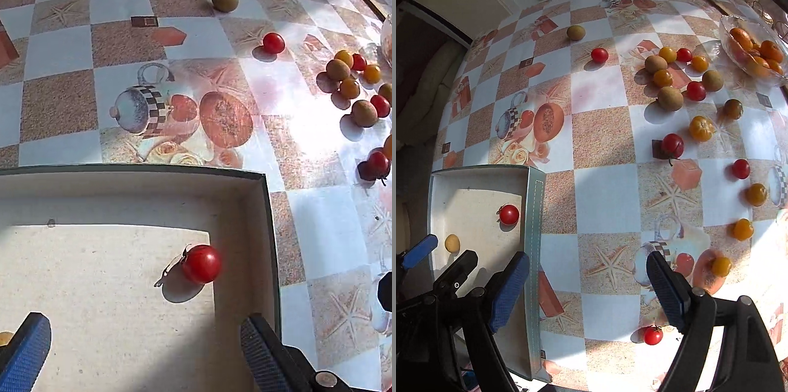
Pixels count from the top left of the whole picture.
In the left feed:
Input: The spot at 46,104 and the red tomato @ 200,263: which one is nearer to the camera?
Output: red tomato @ 200,263
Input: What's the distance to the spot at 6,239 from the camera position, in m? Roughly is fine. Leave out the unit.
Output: 0.17
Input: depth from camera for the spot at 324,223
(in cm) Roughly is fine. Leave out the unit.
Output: 22
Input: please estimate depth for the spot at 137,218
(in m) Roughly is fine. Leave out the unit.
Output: 0.19
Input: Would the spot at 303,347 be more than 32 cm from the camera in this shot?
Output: no
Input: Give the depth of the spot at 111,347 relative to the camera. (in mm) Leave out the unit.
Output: 161
